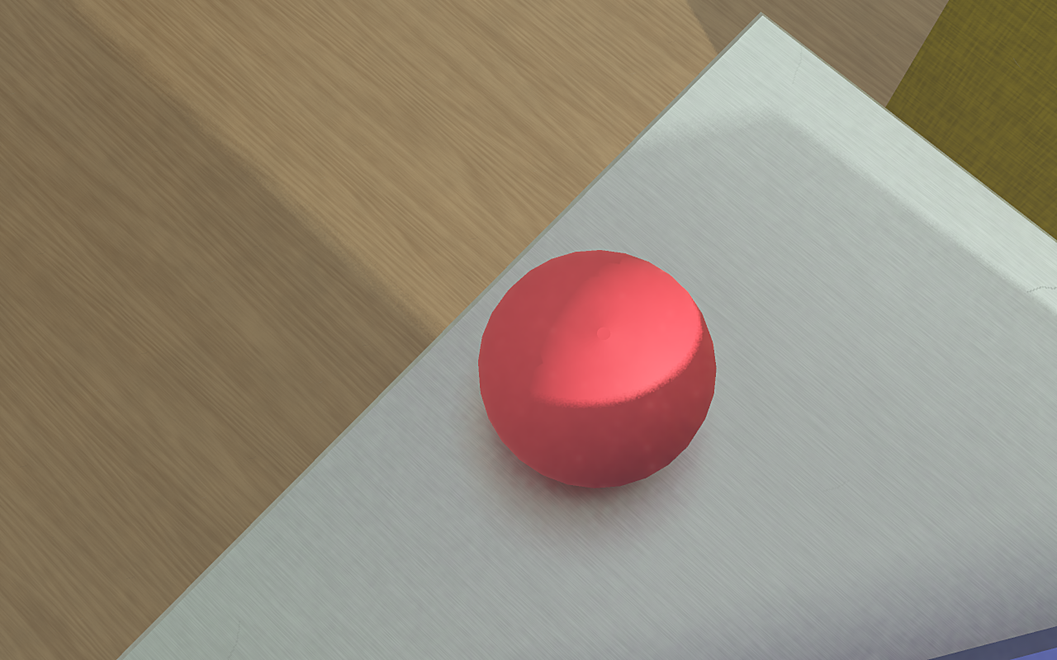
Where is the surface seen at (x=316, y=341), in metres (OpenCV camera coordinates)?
(-0.216, 0.012, 1.258)

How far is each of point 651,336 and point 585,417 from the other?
1.11 inches

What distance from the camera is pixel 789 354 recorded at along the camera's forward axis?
0.400 meters

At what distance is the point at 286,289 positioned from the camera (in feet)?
4.183

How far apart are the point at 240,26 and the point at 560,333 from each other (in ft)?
3.734

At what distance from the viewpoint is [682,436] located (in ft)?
1.129

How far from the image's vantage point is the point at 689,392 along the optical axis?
1.110 feet

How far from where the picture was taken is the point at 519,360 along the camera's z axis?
33.6cm

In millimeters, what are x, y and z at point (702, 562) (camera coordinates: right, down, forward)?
(54, 72, 380)

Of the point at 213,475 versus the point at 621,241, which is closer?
the point at 621,241

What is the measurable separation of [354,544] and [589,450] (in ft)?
0.297

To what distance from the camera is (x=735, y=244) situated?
0.412 metres

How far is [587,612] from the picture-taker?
1.232 feet

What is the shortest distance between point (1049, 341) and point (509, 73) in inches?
39.75

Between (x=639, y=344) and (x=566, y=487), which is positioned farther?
(x=566, y=487)

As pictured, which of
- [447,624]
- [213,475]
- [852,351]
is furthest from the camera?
[213,475]

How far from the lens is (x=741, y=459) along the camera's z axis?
39.0cm
